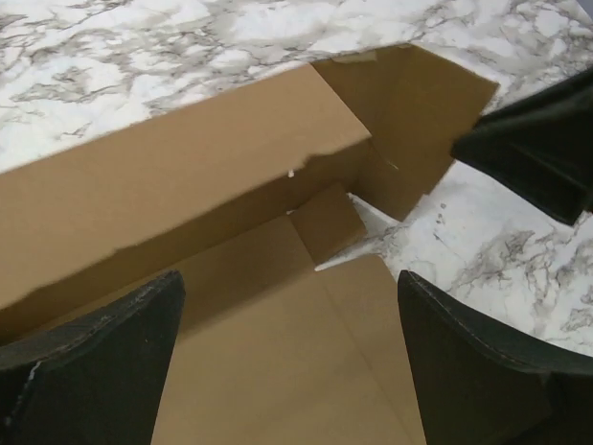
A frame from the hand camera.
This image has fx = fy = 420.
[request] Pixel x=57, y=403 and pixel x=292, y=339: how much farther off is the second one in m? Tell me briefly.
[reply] The difference in camera distance, pixel x=292, y=339 minus pixel x=57, y=403, is 0.274 metres.
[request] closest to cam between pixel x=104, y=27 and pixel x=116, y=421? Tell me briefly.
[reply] Of pixel x=104, y=27 and pixel x=116, y=421, the lower depth value goes to pixel x=116, y=421.
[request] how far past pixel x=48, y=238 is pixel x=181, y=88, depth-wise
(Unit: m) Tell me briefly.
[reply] The additional distance from the camera to pixel x=181, y=88, beyond pixel x=48, y=238, is 0.248 metres.
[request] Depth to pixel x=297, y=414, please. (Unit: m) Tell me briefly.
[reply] The distance between the lens and pixel x=297, y=414 is 0.327 metres.
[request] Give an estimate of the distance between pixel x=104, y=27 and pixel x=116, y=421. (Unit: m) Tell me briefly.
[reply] The distance separating pixel x=104, y=27 and pixel x=116, y=421 is roughly 0.447 metres.
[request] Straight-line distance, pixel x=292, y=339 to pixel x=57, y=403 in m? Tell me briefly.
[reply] Pixel x=292, y=339 and pixel x=57, y=403 are 0.285 metres apart.
